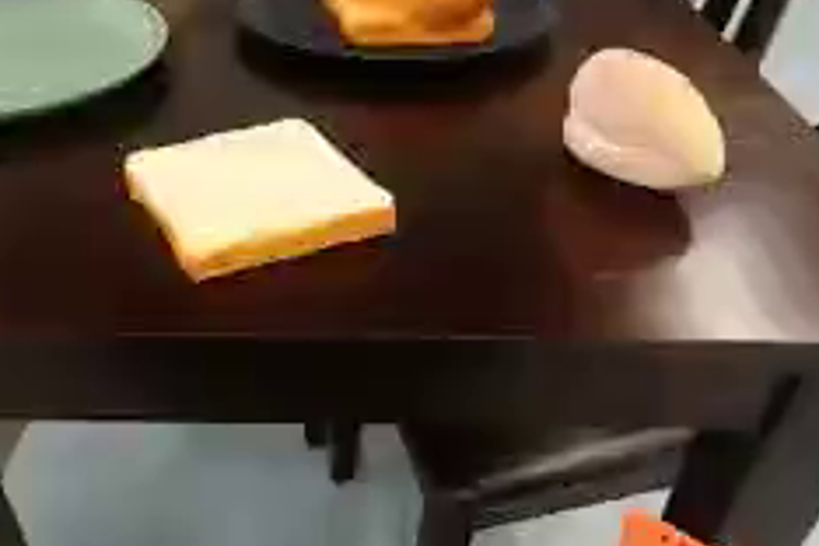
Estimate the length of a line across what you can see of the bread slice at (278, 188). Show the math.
Real size ~ 11.2 cm
Endpoints: (155, 220), (358, 168)
Size in the image = sqrt((358 - 155)**2 + (220 - 168)**2) = 210 px
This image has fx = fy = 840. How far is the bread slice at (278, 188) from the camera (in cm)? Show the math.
Distance = focal length * real size / size in the image = 840 * 11.2 / 210 = 44.8 cm
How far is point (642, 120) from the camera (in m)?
0.45
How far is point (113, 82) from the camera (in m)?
0.55
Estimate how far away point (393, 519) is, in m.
1.16
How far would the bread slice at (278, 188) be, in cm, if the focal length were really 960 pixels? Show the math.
Distance = focal length * real size / size in the image = 960 * 11.2 / 210 = 51.2 cm
